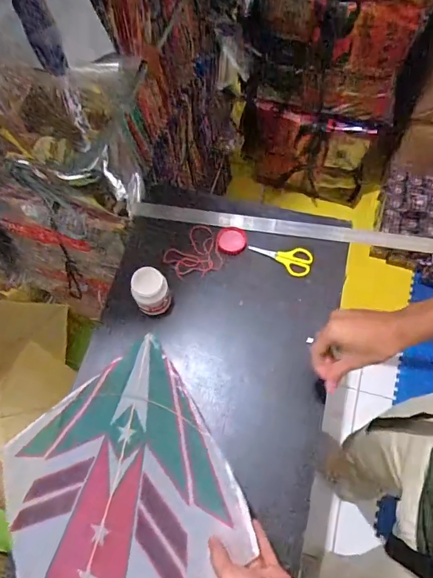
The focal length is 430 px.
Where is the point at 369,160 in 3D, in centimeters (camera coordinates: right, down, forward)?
(52.6, -44.2, 146.7)

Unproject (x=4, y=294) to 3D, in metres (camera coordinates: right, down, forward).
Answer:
(-0.648, 0.018, 1.301)

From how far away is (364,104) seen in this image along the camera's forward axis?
1.259 meters

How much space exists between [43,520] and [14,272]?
759mm

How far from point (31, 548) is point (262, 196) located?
1.392m

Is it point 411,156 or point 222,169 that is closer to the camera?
point 411,156

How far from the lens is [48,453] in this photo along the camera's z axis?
0.646 metres

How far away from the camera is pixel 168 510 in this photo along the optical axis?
1.782 ft

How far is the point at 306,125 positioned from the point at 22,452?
4.001ft

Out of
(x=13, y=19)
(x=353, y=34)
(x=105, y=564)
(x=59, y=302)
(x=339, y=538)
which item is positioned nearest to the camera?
(x=13, y=19)

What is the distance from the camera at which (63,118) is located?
0.607m

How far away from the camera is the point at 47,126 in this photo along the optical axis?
0.626 meters

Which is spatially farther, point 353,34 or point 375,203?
point 375,203

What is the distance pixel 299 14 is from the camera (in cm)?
105.6

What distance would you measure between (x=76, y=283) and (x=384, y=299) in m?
1.054

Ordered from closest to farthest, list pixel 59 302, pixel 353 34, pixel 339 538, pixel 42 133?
pixel 42 133, pixel 353 34, pixel 339 538, pixel 59 302

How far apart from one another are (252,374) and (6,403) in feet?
3.318

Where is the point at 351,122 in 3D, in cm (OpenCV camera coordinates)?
(41.7, -51.5, 131.6)

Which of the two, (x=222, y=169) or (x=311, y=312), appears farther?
(x=222, y=169)

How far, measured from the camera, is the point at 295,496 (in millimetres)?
605

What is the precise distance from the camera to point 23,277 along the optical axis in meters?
1.202

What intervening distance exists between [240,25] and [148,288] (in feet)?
2.946

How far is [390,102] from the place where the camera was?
1244mm
